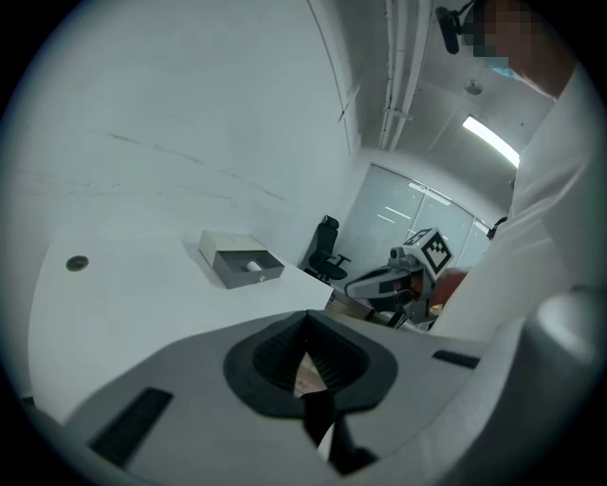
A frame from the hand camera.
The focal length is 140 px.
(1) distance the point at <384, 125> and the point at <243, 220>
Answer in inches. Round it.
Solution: 87 inches
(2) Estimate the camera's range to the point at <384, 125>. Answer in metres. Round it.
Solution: 1.50 metres
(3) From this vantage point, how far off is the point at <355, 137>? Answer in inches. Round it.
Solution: 67 inches
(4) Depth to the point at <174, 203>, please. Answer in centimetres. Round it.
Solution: 39 centimetres
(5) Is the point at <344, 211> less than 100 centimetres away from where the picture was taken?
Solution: no
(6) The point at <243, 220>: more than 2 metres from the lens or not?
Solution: no
